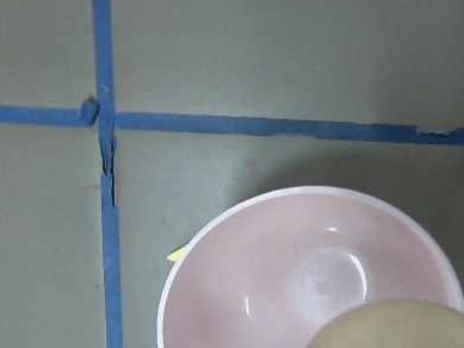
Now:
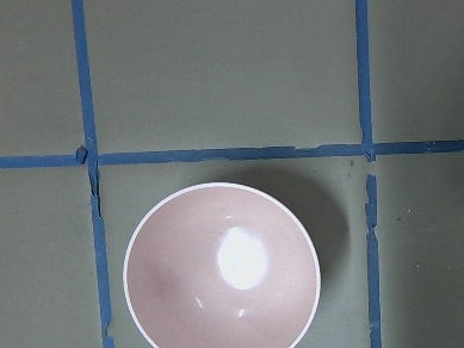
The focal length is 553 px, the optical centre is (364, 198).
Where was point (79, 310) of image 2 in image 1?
[75, 336]
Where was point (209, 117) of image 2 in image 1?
[292, 71]
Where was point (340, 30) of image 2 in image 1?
out of view
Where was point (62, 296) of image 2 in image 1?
[51, 315]
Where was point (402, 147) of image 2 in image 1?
out of view
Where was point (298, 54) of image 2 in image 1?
out of view
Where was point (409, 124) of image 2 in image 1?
out of view
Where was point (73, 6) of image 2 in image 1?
out of view
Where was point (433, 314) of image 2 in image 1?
out of view
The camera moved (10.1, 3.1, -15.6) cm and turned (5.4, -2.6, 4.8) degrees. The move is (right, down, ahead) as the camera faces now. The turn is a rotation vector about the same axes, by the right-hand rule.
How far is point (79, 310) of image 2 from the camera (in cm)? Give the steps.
Same point in image 1: (75, 336)
Lens distortion: small
Without the rotation = (75, 336) rotated by (-5.4, 2.6, -4.8) degrees = (113, 412)
Parallax in y = 412 - 310 = 102 px
Pixels from centre = 412 - 198 = 214 px
Depth = (focal length · move down - pixels from centre · move ahead) / parallax = (553 · 3.1 - 214 · (-15.6)) / 102 = (1714.3 - (-3338.4)) / 102 = 5052.7 / 102 = 49.5 cm
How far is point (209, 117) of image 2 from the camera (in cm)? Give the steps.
Same point in image 1: (292, 71)
Lens distortion: small
Without the rotation = (292, 71) rotated by (-5.4, 2.6, -4.8) degrees = (310, 131)
Parallax in x = 310 - 209 = 101 px
Pixels from centre = 310 - 364 = -54 px
Depth = (focal length · move right - pixels from centre · move ahead) / parallax = (553 · 10.1 - (-54) · (-15.6)) / 101 = (5585.3 - 842.4) / 101 = 4742.9 / 101 = 47.0 cm
